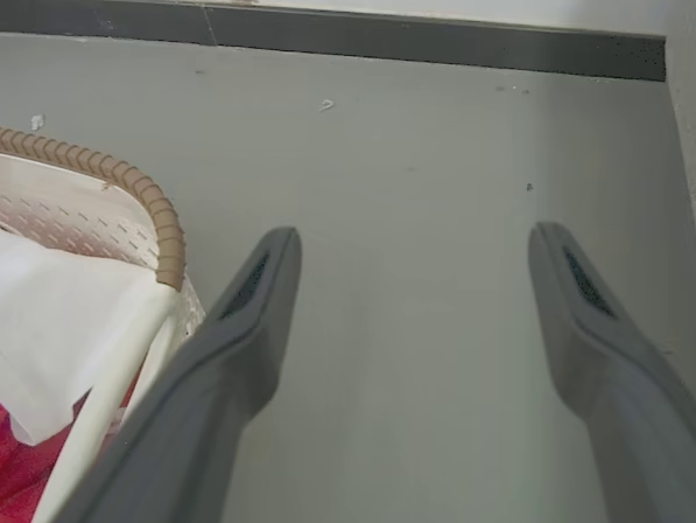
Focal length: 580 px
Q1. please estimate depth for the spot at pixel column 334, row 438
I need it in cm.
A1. Around 35.4 centimeters

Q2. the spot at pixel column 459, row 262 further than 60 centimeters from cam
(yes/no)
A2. No

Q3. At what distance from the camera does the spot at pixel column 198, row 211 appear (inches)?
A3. Around 17.2 inches

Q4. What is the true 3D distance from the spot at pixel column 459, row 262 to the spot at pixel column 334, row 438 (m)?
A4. Around 0.144 meters

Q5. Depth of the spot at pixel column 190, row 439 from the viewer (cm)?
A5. Around 7.0 centimeters

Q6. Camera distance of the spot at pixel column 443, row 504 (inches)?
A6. Around 13.0 inches

